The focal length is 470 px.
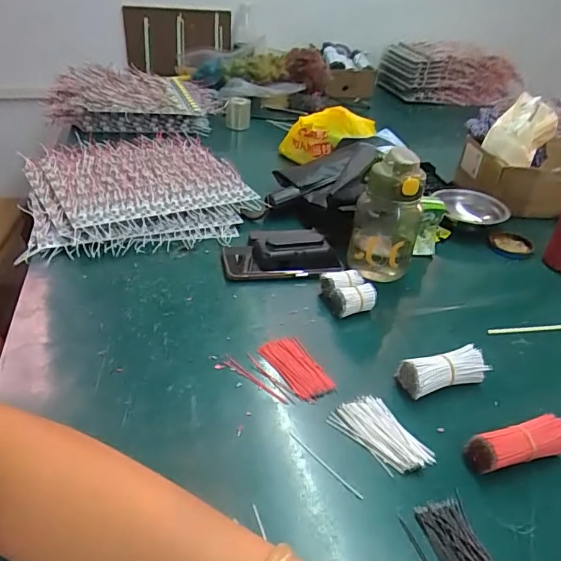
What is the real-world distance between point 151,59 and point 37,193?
831 millimetres

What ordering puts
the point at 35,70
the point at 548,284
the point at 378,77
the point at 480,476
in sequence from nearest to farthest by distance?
the point at 480,476 < the point at 548,284 < the point at 35,70 < the point at 378,77

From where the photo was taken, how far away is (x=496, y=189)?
0.815m

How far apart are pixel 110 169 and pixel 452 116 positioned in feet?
2.893

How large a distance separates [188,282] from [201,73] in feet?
2.770

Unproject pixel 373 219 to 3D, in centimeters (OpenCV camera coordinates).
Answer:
(11.8, -7.8, 59.7)

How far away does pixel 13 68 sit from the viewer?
1.116 metres

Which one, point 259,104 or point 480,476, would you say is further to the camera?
point 259,104

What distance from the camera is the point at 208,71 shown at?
122.1 centimetres

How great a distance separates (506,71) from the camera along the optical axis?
133.6cm

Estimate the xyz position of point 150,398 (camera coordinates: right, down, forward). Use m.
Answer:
(-0.123, 0.112, 0.444)

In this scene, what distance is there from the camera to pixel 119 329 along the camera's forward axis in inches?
20.47

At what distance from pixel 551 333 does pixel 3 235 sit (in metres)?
1.159

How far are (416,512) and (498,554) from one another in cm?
6.2

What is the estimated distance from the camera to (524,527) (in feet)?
1.233

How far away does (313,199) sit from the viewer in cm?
74.4

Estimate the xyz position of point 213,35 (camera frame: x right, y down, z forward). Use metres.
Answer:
(-0.185, -0.673, 1.292)

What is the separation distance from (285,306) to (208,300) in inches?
3.77

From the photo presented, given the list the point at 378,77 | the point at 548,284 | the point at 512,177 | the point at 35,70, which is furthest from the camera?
the point at 378,77

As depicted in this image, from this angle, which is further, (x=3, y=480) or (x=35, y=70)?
(x=35, y=70)

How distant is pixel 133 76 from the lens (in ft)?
3.715

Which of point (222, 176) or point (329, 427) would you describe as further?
point (222, 176)

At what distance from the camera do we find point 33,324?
0.496 m
